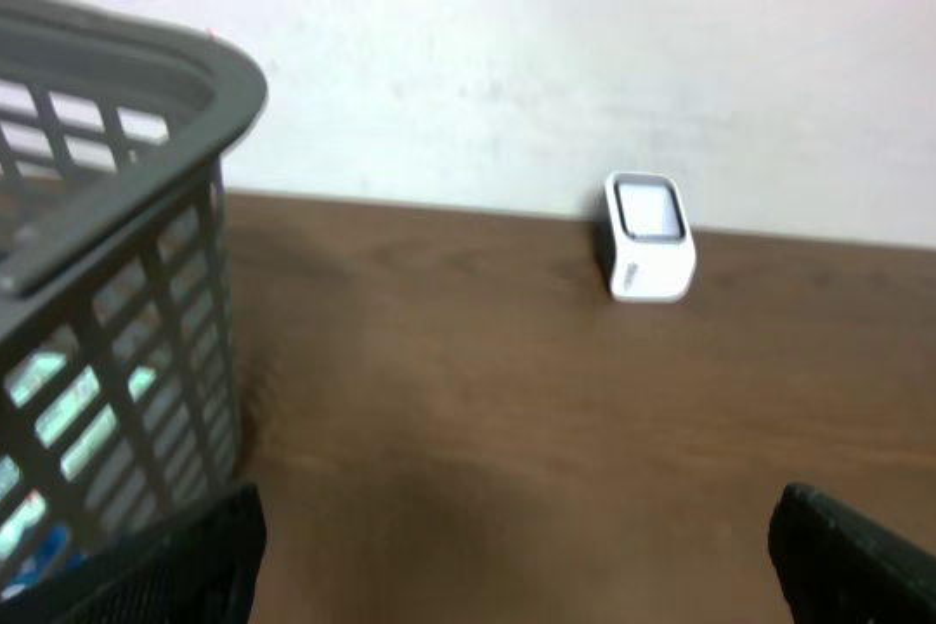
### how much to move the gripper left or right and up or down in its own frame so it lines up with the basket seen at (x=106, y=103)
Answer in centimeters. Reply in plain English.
Aligning the claw with the basket seen at (x=106, y=103) in the tool frame takes 19.5cm left and 4.5cm up.

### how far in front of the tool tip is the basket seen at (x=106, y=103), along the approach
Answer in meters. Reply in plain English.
The approach depth from the fingertips to the basket seen at (x=106, y=103) is about 0.213m.

